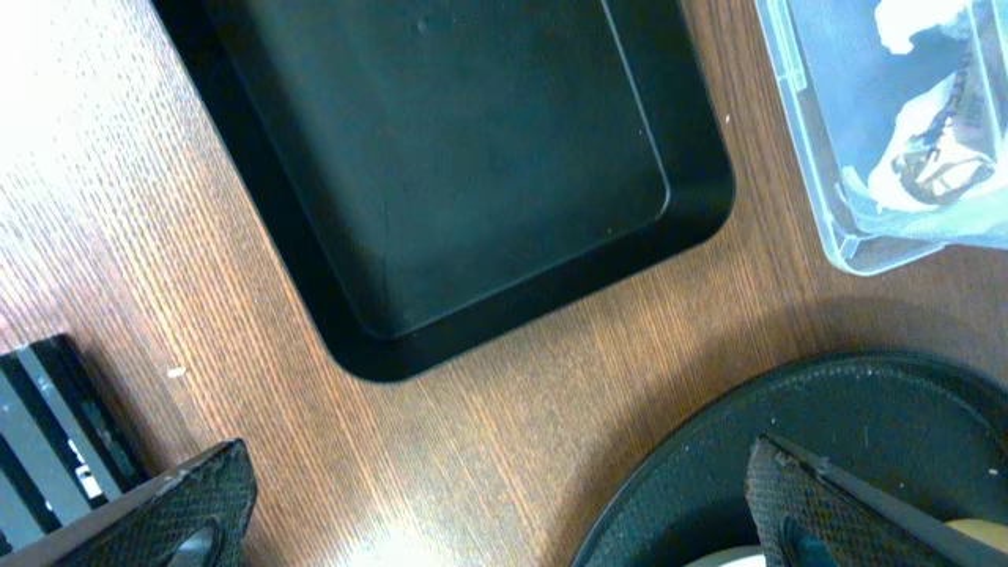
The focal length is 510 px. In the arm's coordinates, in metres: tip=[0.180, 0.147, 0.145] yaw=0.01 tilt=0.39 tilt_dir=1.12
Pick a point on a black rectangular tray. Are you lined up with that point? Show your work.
Black rectangular tray: at (474, 140)
Spot straight below the gripper: (448, 323)
Offset right in the image ≈ 0.013 m
Offset up in the image ≈ 0.085 m
Image right, in the arm's axes = (cos(yaw), sin(yaw)) = (cos(0.01), sin(0.01)) = (1.000, 0.010)
Image up, in the arm's axes = (-sin(yaw), cos(yaw)) = (-0.010, 1.000)
Move = offset right × image right + offset up × image up = 0.013 × (1.000, 0.010) + 0.085 × (-0.010, 1.000) = (0.012, 0.085) m
Target = tip + move = (0.180, 0.147) + (0.012, 0.085) = (0.192, 0.232) m
Length of the move = √(0.012² + 0.085²) = 0.086 m
Lined up (within 0.02 m)? 0.086 ≥ 0.02, so no
